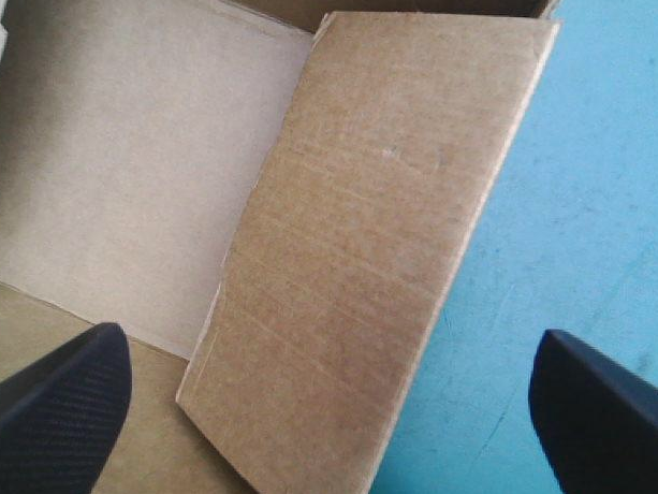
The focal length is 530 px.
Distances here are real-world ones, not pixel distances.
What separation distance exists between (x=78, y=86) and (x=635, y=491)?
11.12 inches

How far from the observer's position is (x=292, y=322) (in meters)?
0.177

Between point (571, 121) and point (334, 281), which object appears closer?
point (334, 281)

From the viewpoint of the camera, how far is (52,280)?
0.280m

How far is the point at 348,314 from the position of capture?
16.4 cm

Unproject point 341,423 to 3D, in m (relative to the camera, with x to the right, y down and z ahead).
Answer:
(0.004, 0.052, 0.159)

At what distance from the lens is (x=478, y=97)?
0.150 metres

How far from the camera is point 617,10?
0.817ft

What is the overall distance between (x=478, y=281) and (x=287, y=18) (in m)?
0.160

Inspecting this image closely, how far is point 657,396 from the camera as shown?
0.301 ft

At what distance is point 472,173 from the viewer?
5.76 inches

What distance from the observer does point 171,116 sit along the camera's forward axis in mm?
269

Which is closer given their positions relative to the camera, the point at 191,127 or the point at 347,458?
the point at 347,458

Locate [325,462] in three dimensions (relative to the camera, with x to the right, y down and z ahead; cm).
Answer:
(-0.1, 6.3, 16.1)

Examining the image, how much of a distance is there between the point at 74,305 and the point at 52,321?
2.0 centimetres

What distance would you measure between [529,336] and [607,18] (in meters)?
0.156

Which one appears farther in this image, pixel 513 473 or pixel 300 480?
pixel 513 473

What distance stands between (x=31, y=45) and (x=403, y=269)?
9.29 inches

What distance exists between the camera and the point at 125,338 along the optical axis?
4.74 inches

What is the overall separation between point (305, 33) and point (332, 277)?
14.7 cm

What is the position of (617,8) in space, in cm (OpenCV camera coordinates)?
(13.6, -11.3, 24.9)
